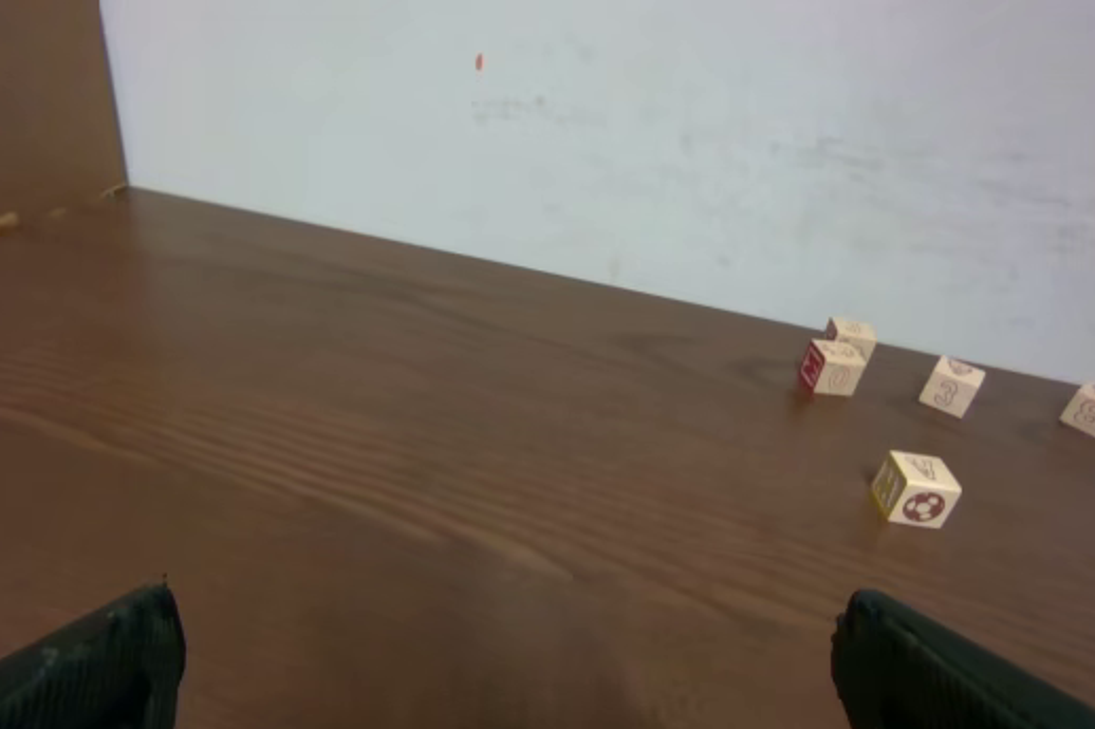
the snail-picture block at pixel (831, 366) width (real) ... 4 centimeters.
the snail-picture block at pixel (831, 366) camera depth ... 49 centimeters.
